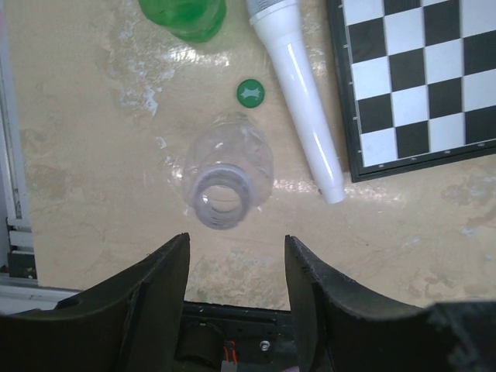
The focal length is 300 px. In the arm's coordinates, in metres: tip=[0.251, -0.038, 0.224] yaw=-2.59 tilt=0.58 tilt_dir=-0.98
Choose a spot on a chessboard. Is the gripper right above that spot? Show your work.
Chessboard: at (415, 60)
Spot straight below the gripper: (247, 162)
Error right in the picture ≈ 0.166 m
Error up in the picture ≈ 0.109 m
Picture right, in the arm's axes = (cos(yaw), sin(yaw)) = (cos(-2.59), sin(-2.59)) = (-0.852, -0.524)
Picture up, in the arm's axes = (-sin(yaw), cos(yaw)) = (0.524, -0.852)
Move = error right × picture right + error up × picture up = 0.166 × (-0.852, -0.524) + 0.109 × (0.524, -0.852) = (-0.084, -0.180) m
New position = tip + move = (0.251, -0.038) + (-0.084, -0.180) = (0.167, -0.218) m
Length of the move = √((-0.084)² + (-0.180)²) = 0.199 m
Lined up (within 0.02 m)? 0.199 ≥ 0.02, so no
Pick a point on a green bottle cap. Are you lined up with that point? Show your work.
Green bottle cap: at (250, 89)
Spot straight below the gripper: (247, 162)
Error right in the picture ≈ 0.003 m
Error up in the picture ≈ 0.080 m
Picture right, in the arm's axes = (cos(yaw), sin(yaw)) = (cos(-2.59), sin(-2.59)) = (-0.852, -0.524)
Picture up, in the arm's axes = (-sin(yaw), cos(yaw)) = (0.524, -0.852)
Move = error right × picture right + error up × picture up = 0.003 × (-0.852, -0.524) + 0.080 × (0.524, -0.852) = (0.039, -0.070) m
New position = tip + move = (0.251, -0.038) + (0.039, -0.070) = (0.290, -0.108) m
Length of the move = √(0.039² + (-0.070)²) = 0.080 m
Lined up (within 0.02 m)? 0.080 ≥ 0.02, so no
